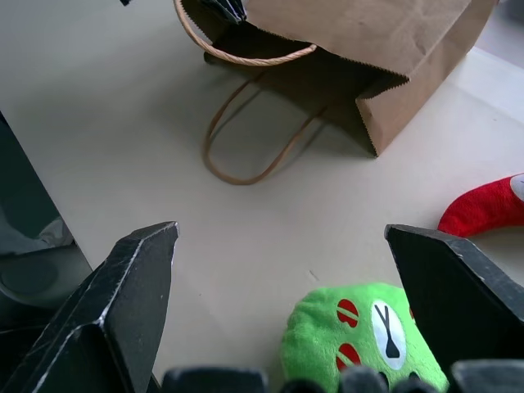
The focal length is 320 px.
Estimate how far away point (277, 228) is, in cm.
23.1
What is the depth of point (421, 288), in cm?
8.5
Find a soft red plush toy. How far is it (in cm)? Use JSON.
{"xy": [492, 206], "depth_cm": 20.3}
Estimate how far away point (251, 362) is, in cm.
19.1
